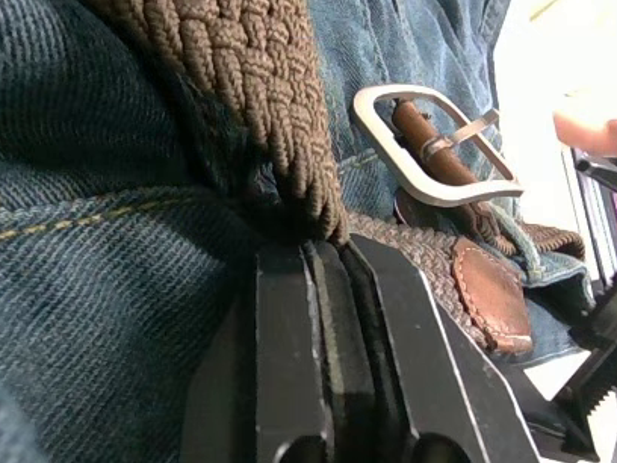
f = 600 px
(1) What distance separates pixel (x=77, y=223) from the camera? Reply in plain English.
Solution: About 7.8 cm.
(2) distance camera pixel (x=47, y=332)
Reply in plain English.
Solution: Maybe 7.3 cm.
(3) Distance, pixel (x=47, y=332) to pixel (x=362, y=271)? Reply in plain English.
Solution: Estimated: 4.1 cm.
